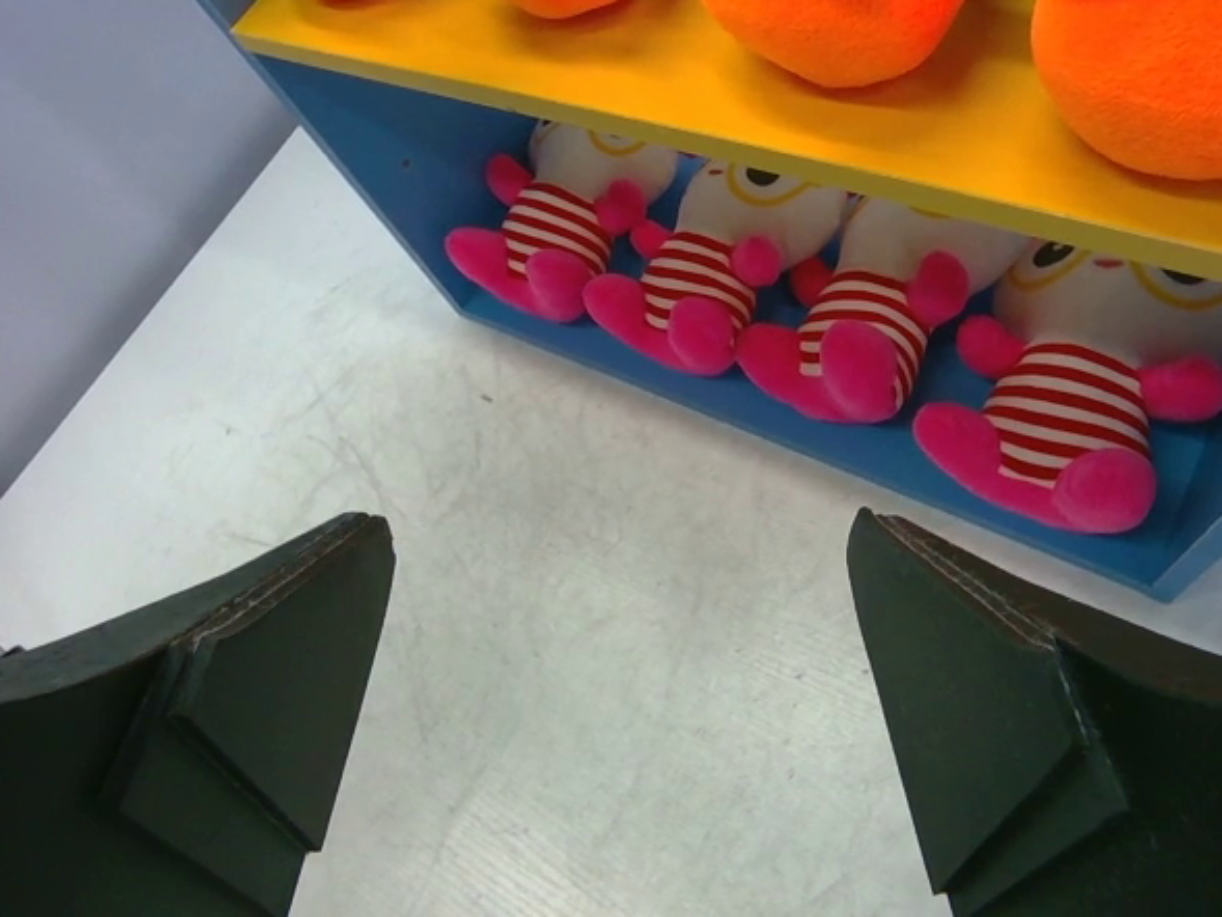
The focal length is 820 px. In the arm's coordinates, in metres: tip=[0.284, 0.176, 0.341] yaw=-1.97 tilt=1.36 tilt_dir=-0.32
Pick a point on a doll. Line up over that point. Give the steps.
Doll: at (1179, 96)
Spot straight below the gripper: (811, 731)
Gap right in the image ≈ 0.128 m
Gap up in the image ≈ 0.101 m
Image right, in the arm's axes = (cos(yaw), sin(yaw)) = (cos(-1.97), sin(-1.97)) = (-0.389, -0.921)
Image up, in the arm's axes = (-sin(yaw), cos(yaw)) = (0.921, -0.389)
Move = gap right × image right + gap up × image up = 0.128 × (-0.389, -0.921) + 0.101 × (0.921, -0.389) = (0.043, -0.157) m
Goal = tip + move = (0.284, 0.176) + (0.043, -0.157) = (0.327, 0.019) m
Distance to move = √(0.043² + (-0.157)²) = 0.163 m
Lined up before moving (within 0.02 m)? 0.163 ≥ 0.02, so no
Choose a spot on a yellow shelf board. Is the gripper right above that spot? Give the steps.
Yellow shelf board: at (963, 137)
Spot straight below the gripper: (811, 731)
Gap right in the image ≈ 0.090 m
Gap up in the image ≈ 0.141 m
Image right, in the arm's axes = (cos(yaw), sin(yaw)) = (cos(-1.97), sin(-1.97)) = (-0.389, -0.921)
Image up, in the arm's axes = (-sin(yaw), cos(yaw)) = (0.921, -0.389)
Move = gap right × image right + gap up × image up = 0.090 × (-0.389, -0.921) + 0.141 × (0.921, -0.389) = (0.095, -0.138) m
Goal = tip + move = (0.284, 0.176) + (0.095, -0.138) = (0.379, 0.038) m
Distance to move = √(0.095² + (-0.138)²) = 0.168 m
Lined up (within 0.02 m)? 0.168 ≥ 0.02, so no
